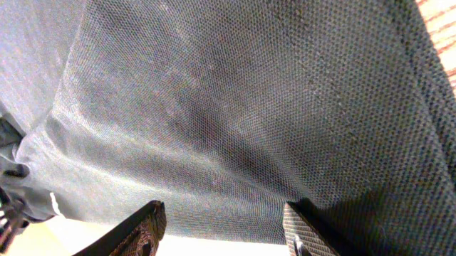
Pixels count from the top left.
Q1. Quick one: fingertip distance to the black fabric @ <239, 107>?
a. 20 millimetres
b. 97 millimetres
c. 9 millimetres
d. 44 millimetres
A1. d

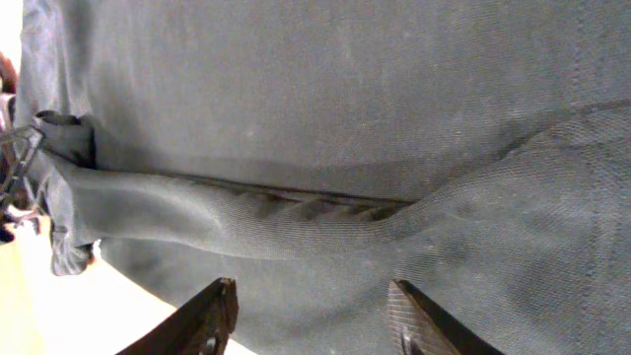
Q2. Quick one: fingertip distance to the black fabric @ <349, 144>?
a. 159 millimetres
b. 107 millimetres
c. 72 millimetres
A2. c

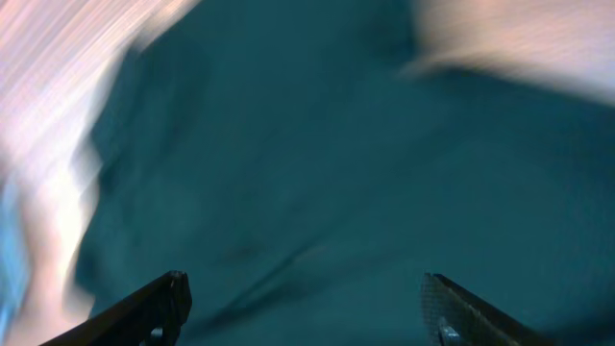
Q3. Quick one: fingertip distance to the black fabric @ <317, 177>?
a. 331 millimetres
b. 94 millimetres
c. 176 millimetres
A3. c

